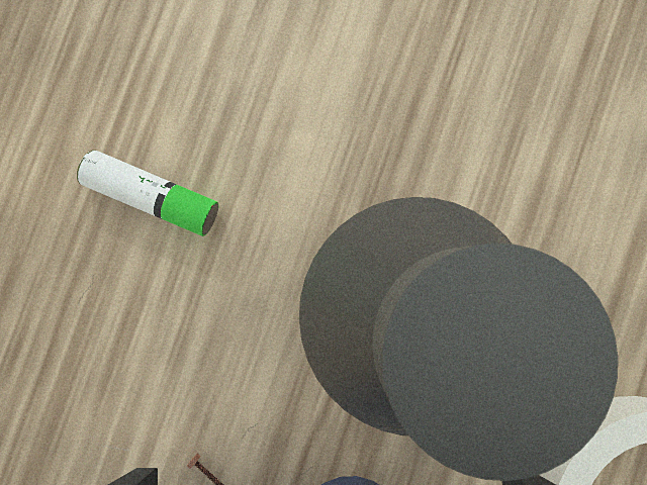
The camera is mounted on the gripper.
**Question:** Move the end effector until it points at the bottle at column 458, row 338 — how far in each direction, sideways and vertical? [inches]
**Answer:** 0.6 inches to the right; 2.1 inches up.

**Question:** Where does the bolt at column 203, row 469 sit, left or right, with respect to the gripper?
**Answer:** Left.

**Question:** how far left right up down to get on the battery at column 147, row 192
[inches]
**Answer:** 3.3 inches to the left; 3.5 inches up.

**Question:** The gripper should point straight at point column 71, row 19. How far must it move in each in-plane direction? [inches]
**Answer:** 5.2 inches to the left; 7.1 inches up.

**Question:** Move the end effector until it points at point column 618, row 280 — how far in each direction, sideways and vertical? [inches]
**Answer:** 5.7 inches to the right; 1.8 inches up.

**Question:** Looking down the gripper's axis, how far ahead of the tips is the battery at column 147, row 192? [inches]
**Answer:** About 3.5 inches.

**Question:** How far is it, along the gripper's heading, from the fingertips to the bolt at column 203, row 469? [inches]
**Answer:** About 3.9 inches.

